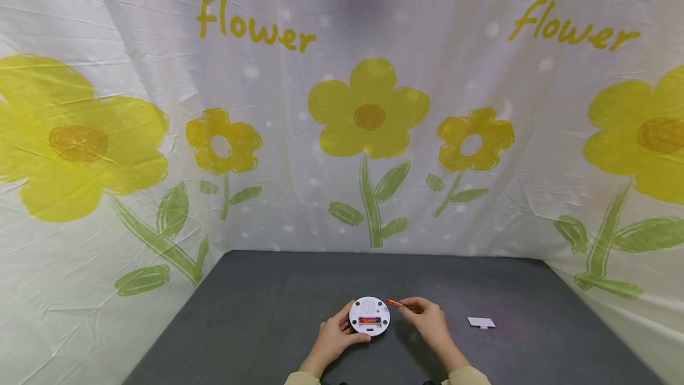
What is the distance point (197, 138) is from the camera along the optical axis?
1.943ft

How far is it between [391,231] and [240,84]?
1.921 feet

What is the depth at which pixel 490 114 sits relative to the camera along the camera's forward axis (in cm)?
60.0

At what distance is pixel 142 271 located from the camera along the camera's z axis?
0.512 m

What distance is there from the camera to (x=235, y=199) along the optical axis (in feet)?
2.315

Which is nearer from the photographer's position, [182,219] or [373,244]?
[182,219]

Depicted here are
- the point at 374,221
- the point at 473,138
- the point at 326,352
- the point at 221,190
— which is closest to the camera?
the point at 326,352

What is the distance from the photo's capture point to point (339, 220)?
763 millimetres

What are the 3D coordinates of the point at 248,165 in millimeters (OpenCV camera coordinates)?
(-251, -76, 651)

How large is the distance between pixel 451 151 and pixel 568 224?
36.3 centimetres

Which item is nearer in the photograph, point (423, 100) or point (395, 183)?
point (423, 100)

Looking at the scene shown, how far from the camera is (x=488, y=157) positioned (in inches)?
25.54

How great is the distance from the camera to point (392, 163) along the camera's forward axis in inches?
26.49

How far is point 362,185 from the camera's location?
70.9 centimetres

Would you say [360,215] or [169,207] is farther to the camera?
[360,215]

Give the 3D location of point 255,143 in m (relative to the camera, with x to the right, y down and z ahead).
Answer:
(-0.223, -0.133, 0.624)

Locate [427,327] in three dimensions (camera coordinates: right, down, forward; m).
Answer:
(0.148, 0.278, 0.478)

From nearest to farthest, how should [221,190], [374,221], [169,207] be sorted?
[169,207]
[221,190]
[374,221]

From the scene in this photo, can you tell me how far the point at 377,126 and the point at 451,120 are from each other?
0.178 m

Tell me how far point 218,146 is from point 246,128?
3.37 inches

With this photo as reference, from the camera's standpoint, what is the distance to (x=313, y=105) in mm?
569

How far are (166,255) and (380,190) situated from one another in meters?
0.542

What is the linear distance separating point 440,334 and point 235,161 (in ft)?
1.987
